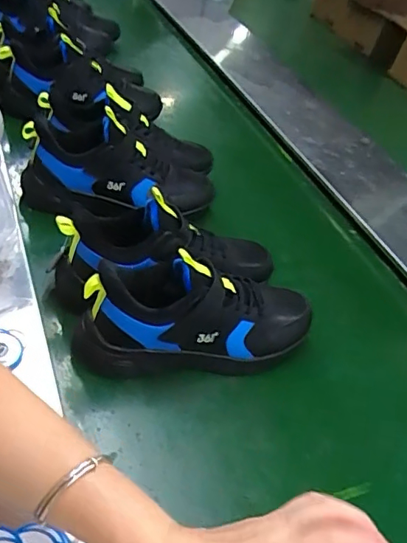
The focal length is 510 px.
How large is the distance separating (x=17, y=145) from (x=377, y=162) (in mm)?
721

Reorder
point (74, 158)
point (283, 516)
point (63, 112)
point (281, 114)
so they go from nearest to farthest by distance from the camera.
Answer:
point (283, 516) → point (74, 158) → point (63, 112) → point (281, 114)

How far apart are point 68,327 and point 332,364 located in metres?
0.341

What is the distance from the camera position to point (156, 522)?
1.136ft

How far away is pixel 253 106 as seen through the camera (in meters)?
1.177

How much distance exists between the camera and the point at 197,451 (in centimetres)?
53.6

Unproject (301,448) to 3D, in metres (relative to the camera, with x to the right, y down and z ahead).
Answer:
(0.109, 0.197, 0.570)

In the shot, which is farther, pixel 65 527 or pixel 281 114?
pixel 281 114

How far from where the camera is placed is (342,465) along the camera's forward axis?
0.564 metres

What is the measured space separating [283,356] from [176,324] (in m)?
0.178

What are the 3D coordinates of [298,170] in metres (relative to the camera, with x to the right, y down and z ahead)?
(0.193, -0.204, 1.041)

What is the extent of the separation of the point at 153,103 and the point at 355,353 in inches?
23.62

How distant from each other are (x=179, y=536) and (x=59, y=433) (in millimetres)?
110

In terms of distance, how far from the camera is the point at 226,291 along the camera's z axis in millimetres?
584

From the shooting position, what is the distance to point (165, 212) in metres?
0.614

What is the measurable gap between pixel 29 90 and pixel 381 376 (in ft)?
2.333

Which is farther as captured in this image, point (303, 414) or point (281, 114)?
point (281, 114)

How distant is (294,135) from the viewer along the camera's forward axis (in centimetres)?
114.1

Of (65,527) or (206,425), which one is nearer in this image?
(65,527)

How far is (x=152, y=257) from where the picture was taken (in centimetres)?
60.0

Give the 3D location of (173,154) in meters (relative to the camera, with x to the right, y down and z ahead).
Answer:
(-0.049, -0.189, 0.827)

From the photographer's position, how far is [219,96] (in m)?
1.228

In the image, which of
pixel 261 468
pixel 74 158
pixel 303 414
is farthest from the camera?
pixel 74 158
